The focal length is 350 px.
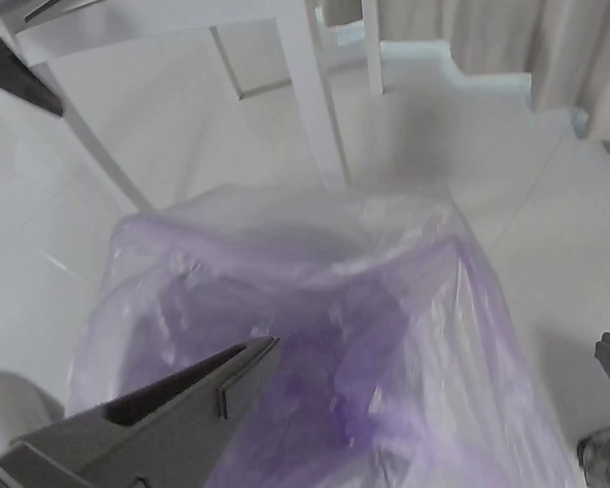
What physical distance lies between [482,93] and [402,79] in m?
0.184

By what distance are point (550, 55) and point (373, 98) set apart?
1.210ft

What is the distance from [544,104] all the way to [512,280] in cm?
36.2

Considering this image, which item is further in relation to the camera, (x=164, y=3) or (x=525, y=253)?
(x=525, y=253)

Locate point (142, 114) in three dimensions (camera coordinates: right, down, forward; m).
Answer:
(-0.434, -0.306, 0.869)

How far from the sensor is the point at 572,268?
394 millimetres

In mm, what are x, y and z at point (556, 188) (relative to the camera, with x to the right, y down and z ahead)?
(403, -79, 458)

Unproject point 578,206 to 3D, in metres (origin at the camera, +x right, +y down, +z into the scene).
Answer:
(0.423, -0.044, 0.431)

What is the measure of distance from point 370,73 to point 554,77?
14.51 inches

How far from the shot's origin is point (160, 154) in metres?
0.759

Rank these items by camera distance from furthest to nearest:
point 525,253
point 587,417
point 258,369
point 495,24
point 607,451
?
point 495,24 > point 525,253 > point 587,417 > point 607,451 > point 258,369

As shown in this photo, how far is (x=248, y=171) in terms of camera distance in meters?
0.661

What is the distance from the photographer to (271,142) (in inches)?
27.03

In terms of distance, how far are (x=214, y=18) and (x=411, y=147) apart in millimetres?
434

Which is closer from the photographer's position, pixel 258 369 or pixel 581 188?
pixel 258 369

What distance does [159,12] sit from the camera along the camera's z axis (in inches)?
9.66

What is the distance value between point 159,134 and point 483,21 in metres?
0.747

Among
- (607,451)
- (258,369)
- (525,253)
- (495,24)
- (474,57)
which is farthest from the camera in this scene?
(474,57)

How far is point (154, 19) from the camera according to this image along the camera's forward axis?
9.89 inches

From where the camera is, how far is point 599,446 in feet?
0.793

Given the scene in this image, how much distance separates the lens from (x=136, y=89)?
95.2 cm

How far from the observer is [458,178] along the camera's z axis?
1.723 ft

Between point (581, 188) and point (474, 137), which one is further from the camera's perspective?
point (474, 137)
